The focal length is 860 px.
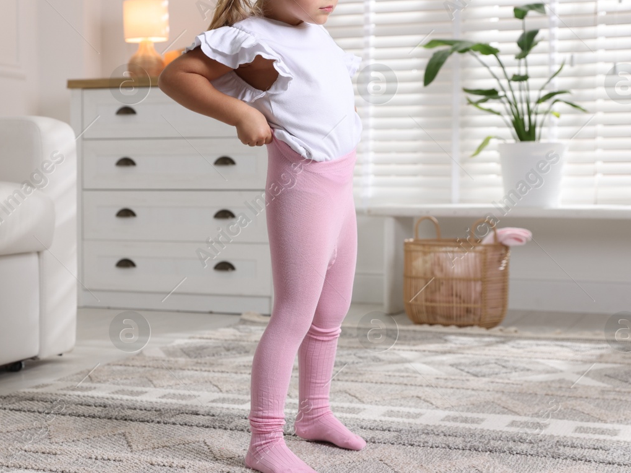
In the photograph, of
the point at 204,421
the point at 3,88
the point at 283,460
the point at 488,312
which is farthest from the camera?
the point at 3,88

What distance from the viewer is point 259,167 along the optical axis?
2.86 meters

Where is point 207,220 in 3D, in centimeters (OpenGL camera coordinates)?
(-37, 6, -290)

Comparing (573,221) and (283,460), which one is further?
(573,221)

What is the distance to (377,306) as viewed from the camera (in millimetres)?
3147

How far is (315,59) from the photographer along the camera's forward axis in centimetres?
127

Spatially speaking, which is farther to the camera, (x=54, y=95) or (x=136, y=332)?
(x=54, y=95)

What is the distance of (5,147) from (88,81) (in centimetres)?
98

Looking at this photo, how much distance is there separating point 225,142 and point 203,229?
1.00ft

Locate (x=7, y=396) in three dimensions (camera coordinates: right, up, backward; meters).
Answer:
(-0.62, -0.32, -1.69)

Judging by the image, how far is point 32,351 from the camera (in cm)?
199

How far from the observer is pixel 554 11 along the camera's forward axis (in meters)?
3.12

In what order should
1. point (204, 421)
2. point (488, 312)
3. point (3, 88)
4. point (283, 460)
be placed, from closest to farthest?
point (283, 460), point (204, 421), point (488, 312), point (3, 88)

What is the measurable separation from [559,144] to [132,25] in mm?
1589

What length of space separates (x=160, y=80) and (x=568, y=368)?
4.23 ft

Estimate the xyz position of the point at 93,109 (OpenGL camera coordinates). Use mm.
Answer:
(-787, 448, -2983)

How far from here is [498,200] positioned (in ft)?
10.4

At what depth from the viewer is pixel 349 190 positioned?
132cm

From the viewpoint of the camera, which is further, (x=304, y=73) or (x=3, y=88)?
(x=3, y=88)

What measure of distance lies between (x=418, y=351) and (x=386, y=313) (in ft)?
2.14

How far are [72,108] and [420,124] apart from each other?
4.23ft

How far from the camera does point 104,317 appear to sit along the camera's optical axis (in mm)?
2805

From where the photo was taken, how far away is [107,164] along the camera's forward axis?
299 centimetres
